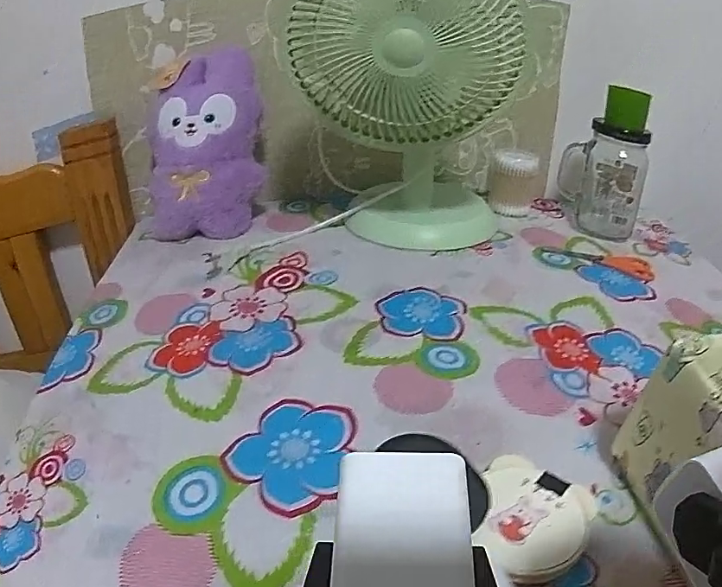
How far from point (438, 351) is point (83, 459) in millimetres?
266

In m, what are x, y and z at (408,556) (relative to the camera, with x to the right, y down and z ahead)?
(0.008, 0.045, 0.084)

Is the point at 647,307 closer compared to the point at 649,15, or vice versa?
the point at 647,307

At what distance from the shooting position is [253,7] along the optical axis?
0.566 m

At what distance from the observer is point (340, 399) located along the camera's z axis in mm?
349

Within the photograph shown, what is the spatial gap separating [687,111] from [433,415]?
25.52 inches

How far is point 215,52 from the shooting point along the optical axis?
578 millimetres

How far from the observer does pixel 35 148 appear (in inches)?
23.81

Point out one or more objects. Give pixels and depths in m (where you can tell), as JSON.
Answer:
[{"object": "cotton swab jar", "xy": [514, 181], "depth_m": 0.624}, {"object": "cream bear-shaped case", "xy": [531, 523], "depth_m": 0.249}, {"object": "purple plush", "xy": [203, 146], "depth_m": 0.548}, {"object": "green fan", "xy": [406, 76], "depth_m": 0.424}, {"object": "white power bank", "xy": [399, 560], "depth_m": 0.083}, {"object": "glass mug jar", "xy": [612, 181]}]

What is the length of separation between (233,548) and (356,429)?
0.360 feet

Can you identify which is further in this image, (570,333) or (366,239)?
(366,239)

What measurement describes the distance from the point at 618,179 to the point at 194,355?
488mm

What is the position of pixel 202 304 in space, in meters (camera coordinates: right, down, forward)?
(-0.141, 0.006, 0.463)

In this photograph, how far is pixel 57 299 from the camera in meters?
0.690

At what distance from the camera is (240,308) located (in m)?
0.456

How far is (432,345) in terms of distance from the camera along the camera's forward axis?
402mm

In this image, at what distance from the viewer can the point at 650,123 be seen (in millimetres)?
665

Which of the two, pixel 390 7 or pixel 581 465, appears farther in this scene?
pixel 390 7
